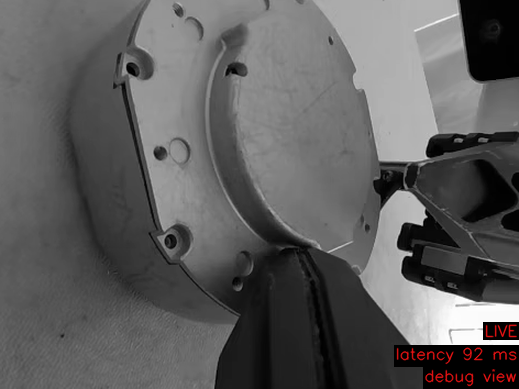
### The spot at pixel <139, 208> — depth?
8.3 centimetres

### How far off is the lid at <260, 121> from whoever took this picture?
9.7 centimetres

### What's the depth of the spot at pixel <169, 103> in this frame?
8.6 centimetres

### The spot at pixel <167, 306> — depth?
10.7 centimetres

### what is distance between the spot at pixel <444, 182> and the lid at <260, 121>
5.4 centimetres

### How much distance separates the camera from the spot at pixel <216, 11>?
9.9 centimetres

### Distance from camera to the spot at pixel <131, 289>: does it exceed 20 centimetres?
No

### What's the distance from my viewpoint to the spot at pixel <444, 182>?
11.6 centimetres

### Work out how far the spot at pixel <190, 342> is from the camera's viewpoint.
12.3 centimetres

